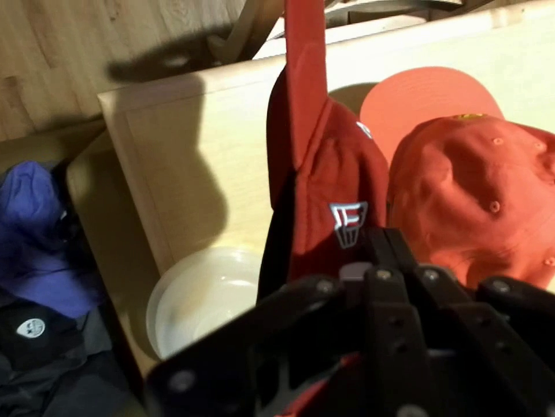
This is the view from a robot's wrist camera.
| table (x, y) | (243,145) |
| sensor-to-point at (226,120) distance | 53.4 cm |
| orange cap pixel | (474,179) |
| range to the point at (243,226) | 58.2 cm |
